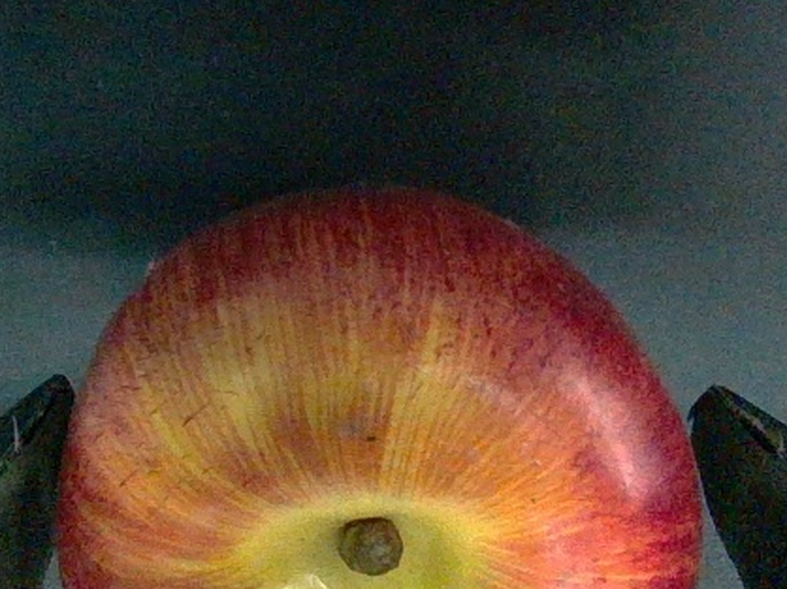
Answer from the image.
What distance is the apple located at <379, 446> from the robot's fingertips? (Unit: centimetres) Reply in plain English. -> Distance from the fingertips to the apple located at <379, 446>: 2.8 centimetres.
